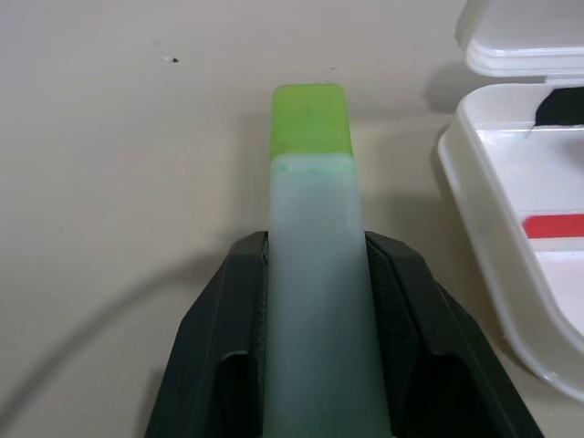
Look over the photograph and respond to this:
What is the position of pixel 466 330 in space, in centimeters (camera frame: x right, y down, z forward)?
(3.0, 1.9, 6.2)

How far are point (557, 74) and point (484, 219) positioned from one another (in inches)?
2.69

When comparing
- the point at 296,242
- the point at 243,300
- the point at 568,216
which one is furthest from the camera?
the point at 568,216

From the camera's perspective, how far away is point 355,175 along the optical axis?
10.6 cm

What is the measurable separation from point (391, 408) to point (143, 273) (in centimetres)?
7.9

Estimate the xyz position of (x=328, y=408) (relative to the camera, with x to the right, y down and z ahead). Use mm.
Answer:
(7, 37, 70)

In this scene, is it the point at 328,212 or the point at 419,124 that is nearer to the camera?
the point at 328,212

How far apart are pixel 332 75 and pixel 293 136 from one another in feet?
0.209

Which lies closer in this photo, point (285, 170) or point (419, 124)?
point (285, 170)

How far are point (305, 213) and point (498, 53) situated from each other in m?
0.094

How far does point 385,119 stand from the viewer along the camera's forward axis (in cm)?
14.5

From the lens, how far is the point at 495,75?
0.125 m

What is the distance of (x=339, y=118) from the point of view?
0.118 meters

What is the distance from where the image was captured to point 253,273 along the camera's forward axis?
7.5 cm

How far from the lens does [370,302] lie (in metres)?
0.081

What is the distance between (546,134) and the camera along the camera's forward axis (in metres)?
0.140

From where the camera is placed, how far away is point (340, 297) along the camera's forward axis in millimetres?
81

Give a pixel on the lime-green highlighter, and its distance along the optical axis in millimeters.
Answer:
(312, 247), 89 millimeters
